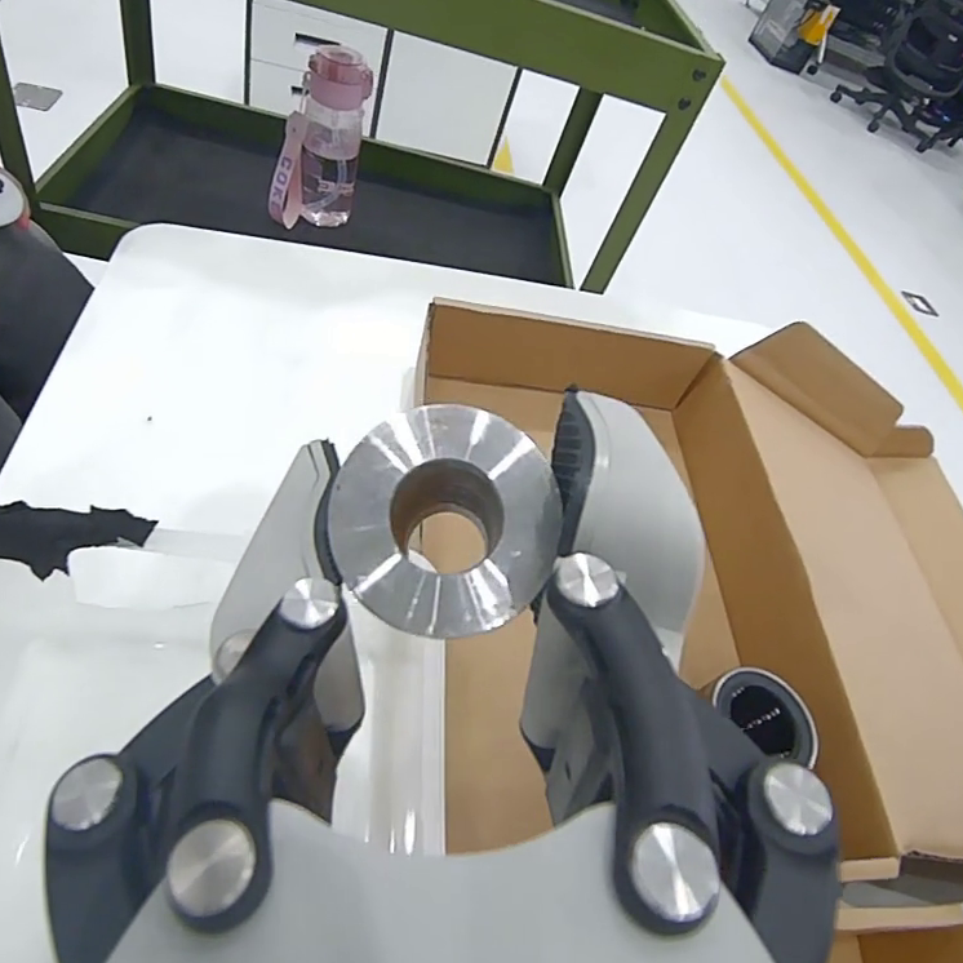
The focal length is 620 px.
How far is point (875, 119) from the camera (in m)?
3.476
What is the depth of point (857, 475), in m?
0.482
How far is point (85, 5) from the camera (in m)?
2.026
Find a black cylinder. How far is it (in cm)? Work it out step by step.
Location: (760, 718)
Opposite edges: (726, 674), (817, 756)
Size in the image = √((817 − 726)² + (756 − 674)²) = 122 px
Actual size ≈ 5.1 cm
Depth = focal length × actual size / size in the image = 620 × 5.1 / 122 = 25.9 cm
